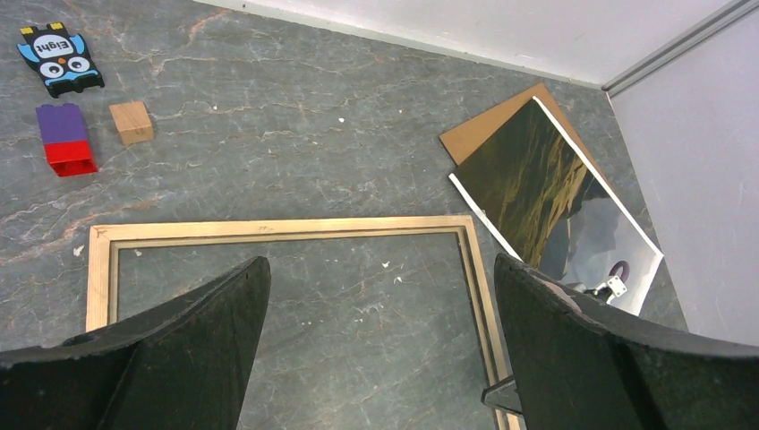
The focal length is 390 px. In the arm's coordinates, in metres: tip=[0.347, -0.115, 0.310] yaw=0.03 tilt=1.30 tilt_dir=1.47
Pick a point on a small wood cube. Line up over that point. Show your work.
Small wood cube: at (130, 114)
Going straight down, the gripper lands at: (268, 334)
Offset right in the image ≈ -0.162 m
Offset up in the image ≈ 0.203 m
Image right, in the arm's axes = (cos(yaw), sin(yaw)) = (cos(0.03), sin(0.03)) = (1.000, 0.030)
Image up, in the arm's axes = (-sin(yaw), cos(yaw)) = (-0.030, 1.000)
Move = offset right · image right + offset up · image up = -0.162 · (1.000, 0.030) + 0.203 · (-0.030, 1.000) = (-0.168, 0.198) m
Goal = tip + move = (0.347, -0.115) + (-0.168, 0.198) = (0.179, 0.083) m
Distance to move = √((-0.168)² + 0.198²) = 0.260 m
Lined up before the move (within 0.02 m)? 0.260 ≥ 0.02, so no
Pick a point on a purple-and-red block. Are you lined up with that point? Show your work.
Purple-and-red block: at (59, 118)
Going straight down, the gripper lands at: (268, 334)
Offset right in the image ≈ -0.213 m
Offset up in the image ≈ 0.181 m
Image right, in the arm's axes = (cos(yaw), sin(yaw)) = (cos(0.03), sin(0.03)) = (1.000, 0.030)
Image up, in the arm's axes = (-sin(yaw), cos(yaw)) = (-0.030, 1.000)
Move = offset right · image right + offset up · image up = -0.213 · (1.000, 0.030) + 0.181 · (-0.030, 1.000) = (-0.218, 0.175) m
Goal = tip + move = (0.347, -0.115) + (-0.218, 0.175) = (0.129, 0.060) m
Distance to move = √((-0.218)² + 0.175²) = 0.280 m
Lined up (within 0.02 m)? 0.280 ≥ 0.02, so no
